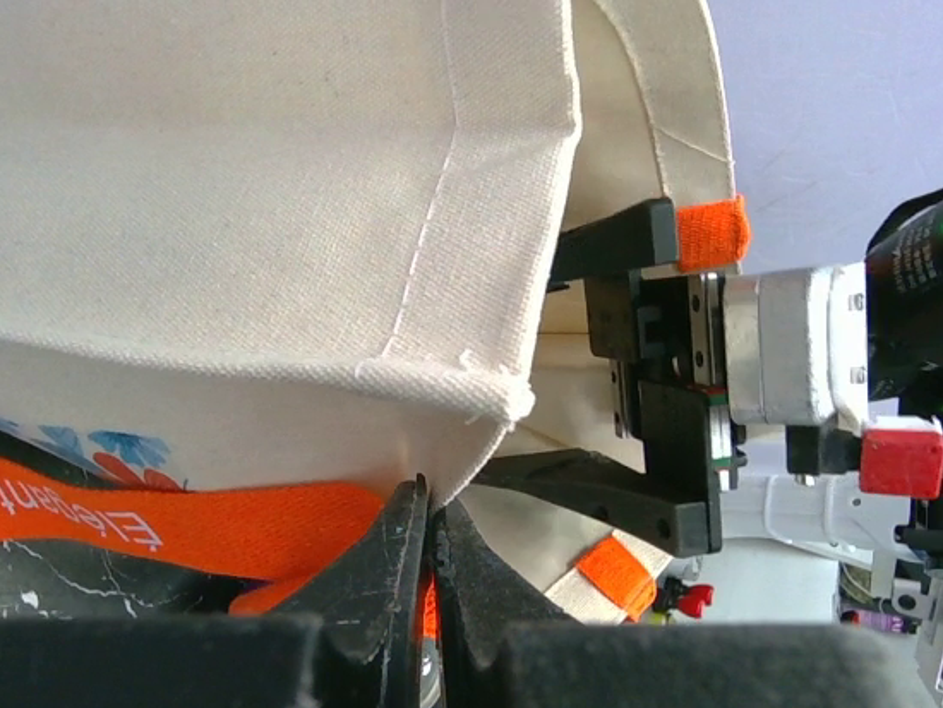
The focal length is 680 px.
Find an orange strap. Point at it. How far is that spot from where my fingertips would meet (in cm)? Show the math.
Where the fingertips would meet: pixel (428, 501), depth ≈ 14.9 cm
Orange strap: pixel (714, 230), depth ≈ 23.1 cm
Ahead = object depth − fingertip depth = 23.1 − 14.9 = 8.2 cm
Right of the fingertips ≈ 9.7 cm
Down from the fingertips ≈ -8.3 cm
Distance = √(ahead² + right² + down²) = √(8.2² + 9.7² + (-8.3)²) = 15.2 cm
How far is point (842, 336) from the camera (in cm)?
17.3
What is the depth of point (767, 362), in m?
0.18
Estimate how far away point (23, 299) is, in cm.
15.2
